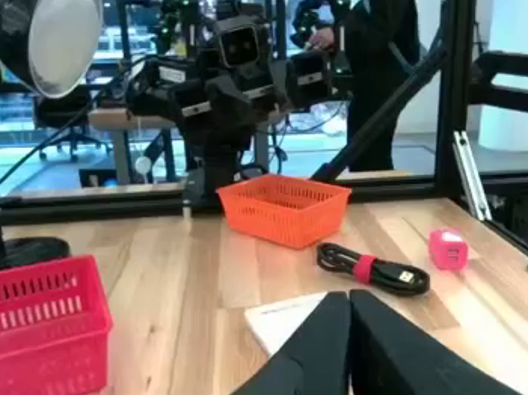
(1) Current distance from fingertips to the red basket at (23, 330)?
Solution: 0.433 m
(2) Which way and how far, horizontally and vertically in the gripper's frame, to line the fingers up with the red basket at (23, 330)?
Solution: left by 0.269 m, down by 0.183 m
